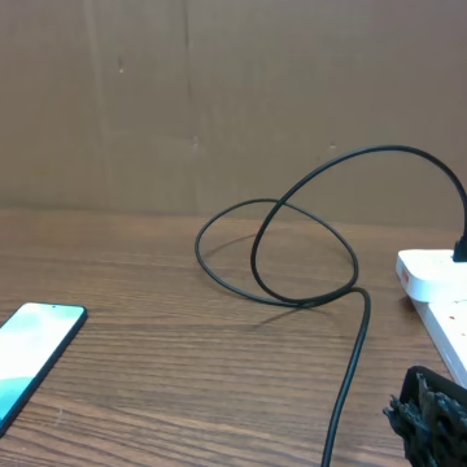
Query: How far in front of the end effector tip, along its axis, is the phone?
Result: 21.5 cm
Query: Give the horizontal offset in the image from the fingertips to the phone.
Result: 16.1 cm left
